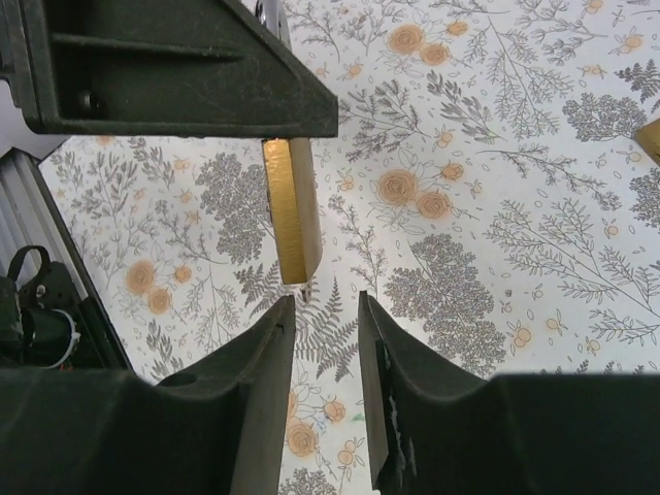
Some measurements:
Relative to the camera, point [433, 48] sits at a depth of 44.1 centimeters.
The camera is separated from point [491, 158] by 38.8 centimeters.
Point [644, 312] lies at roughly 31.9 centimeters from the camera.
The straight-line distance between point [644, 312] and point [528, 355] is 9.4 centimeters.
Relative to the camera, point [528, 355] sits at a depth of 33.3 centimeters.
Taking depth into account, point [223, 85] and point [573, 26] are 43.3 centimeters apart.
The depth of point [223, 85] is 12.2 centimeters.
